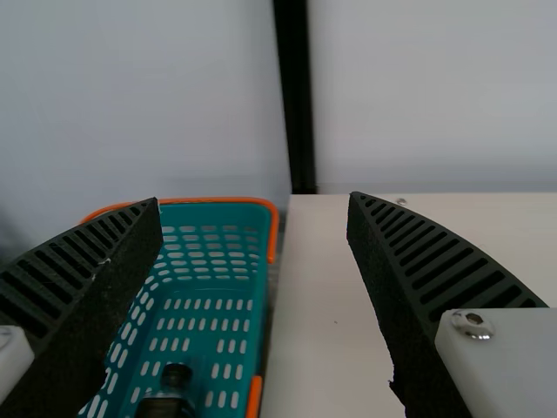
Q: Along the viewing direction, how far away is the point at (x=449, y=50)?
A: 46.3cm.
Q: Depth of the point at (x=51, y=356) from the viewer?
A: 7.1cm.
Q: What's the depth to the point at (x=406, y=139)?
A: 55.8cm.
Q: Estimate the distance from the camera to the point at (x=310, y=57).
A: 48.3cm.
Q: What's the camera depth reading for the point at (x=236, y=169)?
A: 61.7cm.
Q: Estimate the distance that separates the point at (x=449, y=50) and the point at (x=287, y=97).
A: 23.1cm.
